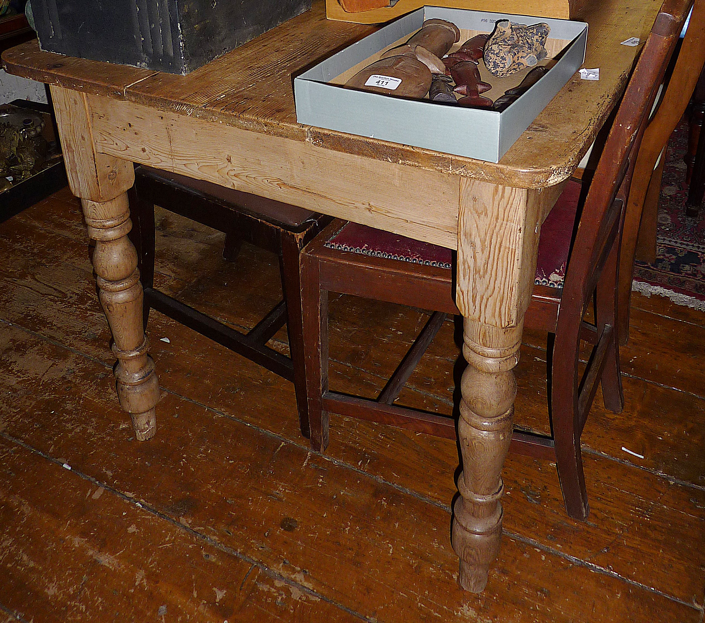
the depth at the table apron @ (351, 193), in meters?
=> 1.595 m
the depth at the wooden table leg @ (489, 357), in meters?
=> 1.631 m
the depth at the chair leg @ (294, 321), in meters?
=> 1.998 m
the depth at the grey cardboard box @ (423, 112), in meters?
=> 1.408 m
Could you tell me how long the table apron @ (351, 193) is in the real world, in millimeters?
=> 729 mm
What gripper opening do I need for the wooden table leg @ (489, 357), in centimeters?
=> 8.5 cm
